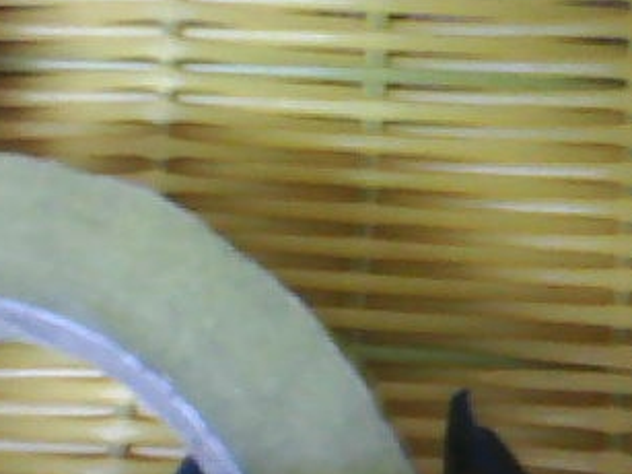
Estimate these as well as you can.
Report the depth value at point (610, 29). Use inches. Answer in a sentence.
The depth of point (610, 29) is 6.0 inches.
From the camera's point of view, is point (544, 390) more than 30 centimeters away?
No.
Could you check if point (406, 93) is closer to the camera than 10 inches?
Yes.
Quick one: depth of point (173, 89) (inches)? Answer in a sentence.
The depth of point (173, 89) is 6.3 inches.
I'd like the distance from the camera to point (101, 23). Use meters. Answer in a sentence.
The camera is separated from point (101, 23) by 0.163 meters.
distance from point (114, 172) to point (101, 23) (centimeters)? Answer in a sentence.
The segment joining point (114, 172) and point (101, 23) has a length of 2.4 centimeters.
